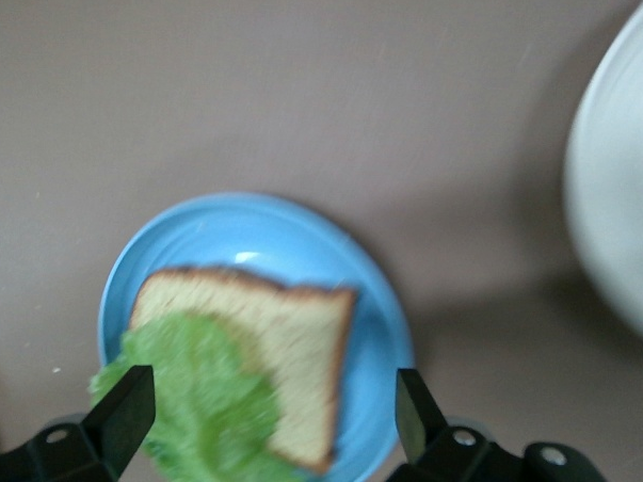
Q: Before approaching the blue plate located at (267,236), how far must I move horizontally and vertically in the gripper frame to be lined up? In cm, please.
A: left by 1.2 cm, then up by 4.5 cm
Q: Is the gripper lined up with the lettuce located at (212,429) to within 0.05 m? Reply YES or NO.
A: NO
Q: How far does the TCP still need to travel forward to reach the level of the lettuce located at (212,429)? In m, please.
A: 0.061 m
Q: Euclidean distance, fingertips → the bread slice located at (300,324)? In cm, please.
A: 6.9 cm
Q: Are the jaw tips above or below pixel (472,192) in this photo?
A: below
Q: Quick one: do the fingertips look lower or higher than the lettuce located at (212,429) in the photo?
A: higher
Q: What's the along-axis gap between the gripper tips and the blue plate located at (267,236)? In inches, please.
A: 3.4 in
